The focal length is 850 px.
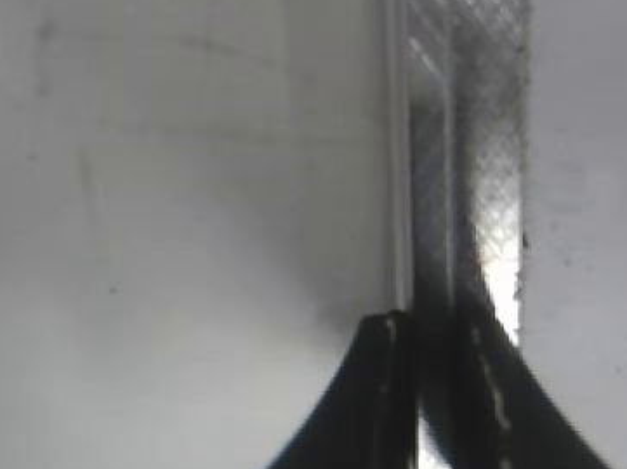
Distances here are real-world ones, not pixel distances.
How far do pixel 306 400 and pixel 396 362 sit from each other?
1.25 inches

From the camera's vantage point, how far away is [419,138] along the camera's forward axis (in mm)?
109

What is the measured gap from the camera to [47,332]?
12.4 centimetres

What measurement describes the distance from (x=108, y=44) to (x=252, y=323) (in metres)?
0.04

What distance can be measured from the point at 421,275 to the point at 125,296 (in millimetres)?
41

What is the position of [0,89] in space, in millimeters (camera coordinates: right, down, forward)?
(-39, -18, 110)

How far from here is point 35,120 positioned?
0.368 ft

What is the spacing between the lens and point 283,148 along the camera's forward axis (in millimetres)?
115

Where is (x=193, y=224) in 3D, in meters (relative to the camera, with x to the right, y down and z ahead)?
(-0.016, -0.001, 0.119)

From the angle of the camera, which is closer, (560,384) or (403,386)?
(403,386)

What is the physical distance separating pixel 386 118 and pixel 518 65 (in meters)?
0.02

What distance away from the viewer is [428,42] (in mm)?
104

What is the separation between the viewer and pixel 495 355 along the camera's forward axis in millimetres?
104

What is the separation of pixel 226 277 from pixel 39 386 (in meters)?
0.03

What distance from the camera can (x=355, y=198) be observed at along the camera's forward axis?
0.12 meters

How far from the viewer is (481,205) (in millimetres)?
113

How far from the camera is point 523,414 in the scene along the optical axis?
9.0cm

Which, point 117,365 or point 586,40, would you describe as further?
point 117,365

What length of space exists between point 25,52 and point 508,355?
70mm

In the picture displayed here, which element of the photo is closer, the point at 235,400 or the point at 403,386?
the point at 403,386

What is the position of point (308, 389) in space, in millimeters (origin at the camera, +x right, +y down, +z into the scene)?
(-1, 23, 130)
